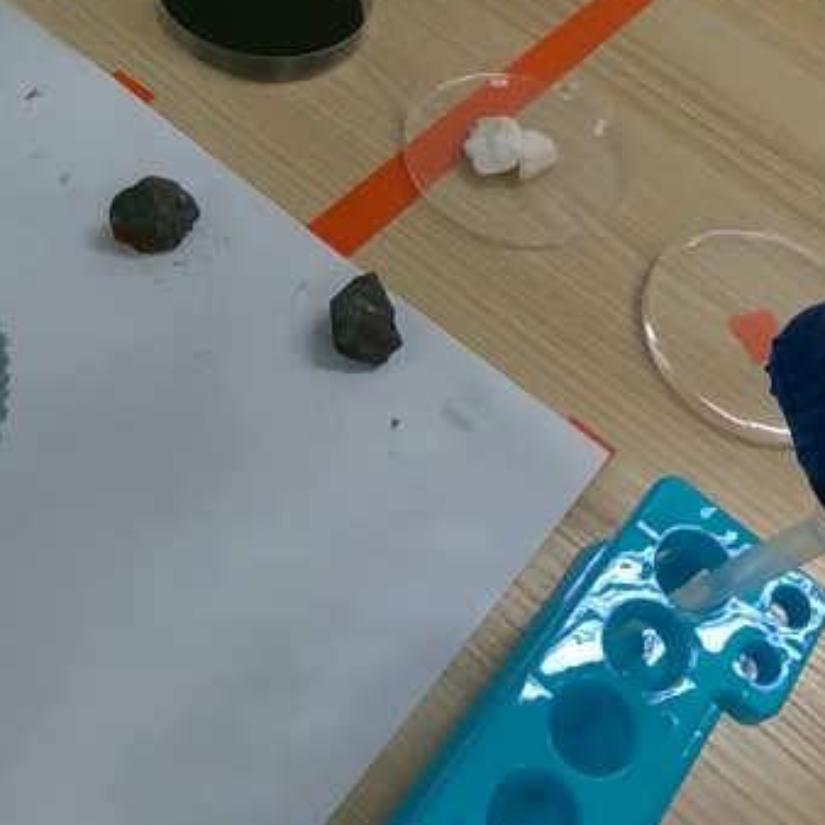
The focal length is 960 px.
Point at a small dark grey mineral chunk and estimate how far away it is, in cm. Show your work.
Position in the image: (364, 338)
Opposite edges: (353, 282), (372, 365)
Apparent span = sqrt((372 - 353)^2 + (365 - 282)^2) = 85 px
Real span: about 2.7 cm
Depth = focal length * real span / apparent span = 960 * 2.7 / 85 = 30.5 cm
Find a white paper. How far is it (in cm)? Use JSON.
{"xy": [208, 572], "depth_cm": 26.5}
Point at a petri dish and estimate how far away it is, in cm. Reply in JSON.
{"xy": [718, 296], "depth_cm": 34.9}
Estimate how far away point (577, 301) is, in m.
0.34
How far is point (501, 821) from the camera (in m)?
0.19
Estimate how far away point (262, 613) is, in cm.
26.2
